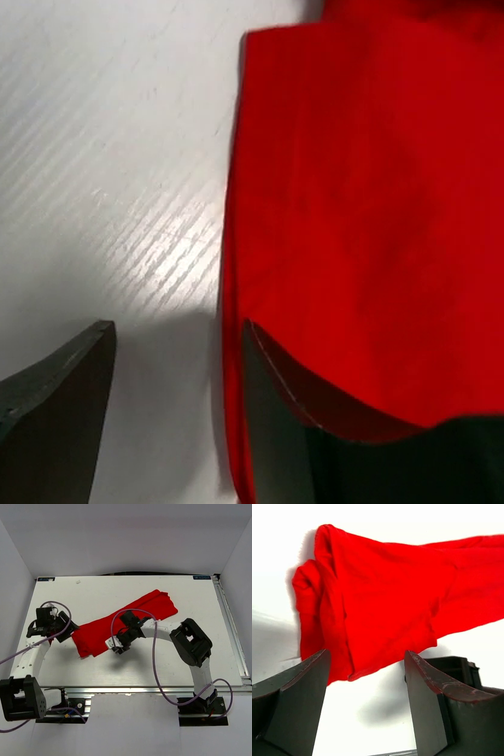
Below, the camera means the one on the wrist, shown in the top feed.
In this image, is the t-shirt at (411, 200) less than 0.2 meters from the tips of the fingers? Yes.
